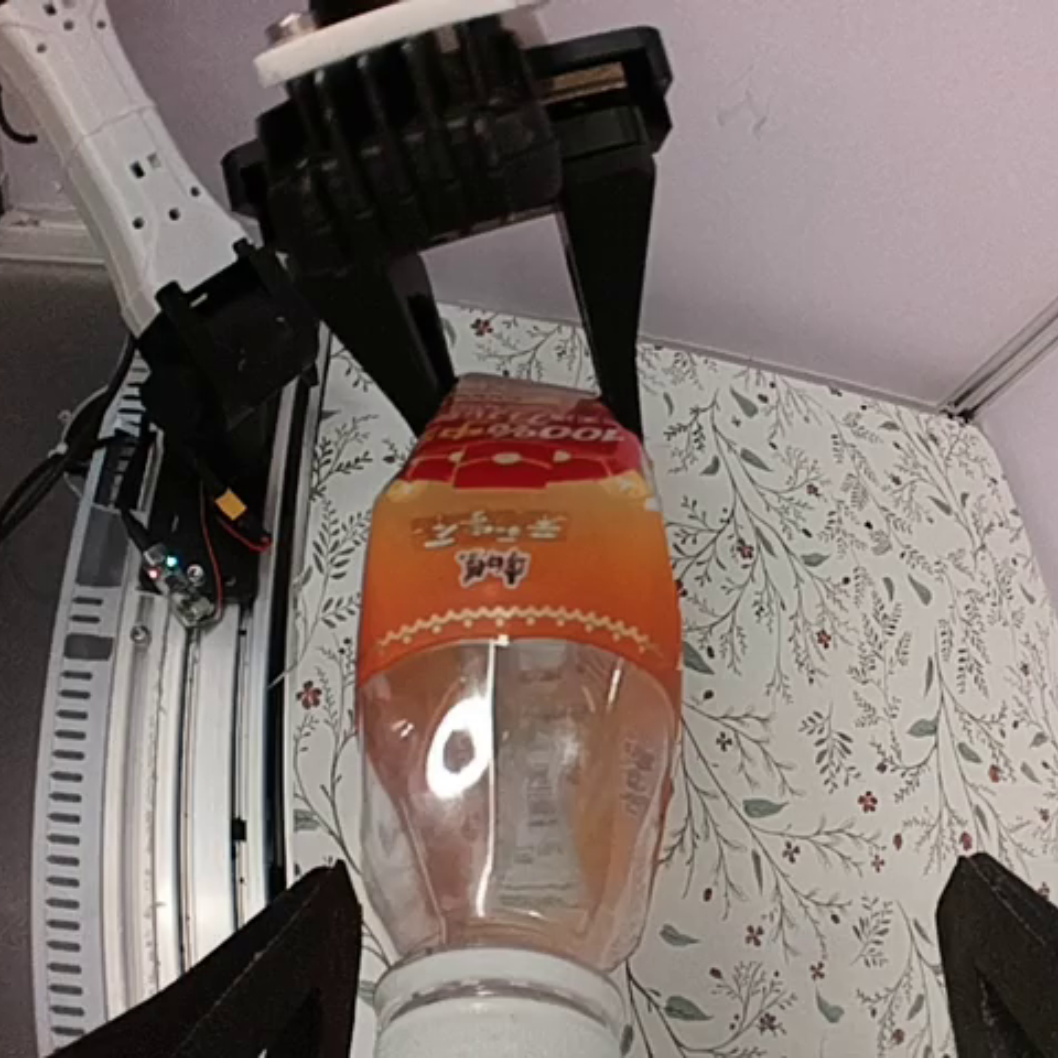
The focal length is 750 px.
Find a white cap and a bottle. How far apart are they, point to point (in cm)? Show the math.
White cap: at (472, 1001), depth ≈ 6.8 cm
Bottle: at (521, 622), depth ≈ 10.0 cm
Difference in the image plane ≈ 3.8 cm
Depth difference = 10.0 − 6.8 = 3.2 cm
Distance = √(difference in the image plane² + depth difference²) = √(3.8² + 3.2²) = 5.0 cm
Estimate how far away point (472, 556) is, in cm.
10.5
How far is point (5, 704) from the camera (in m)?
0.291
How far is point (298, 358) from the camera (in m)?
0.339
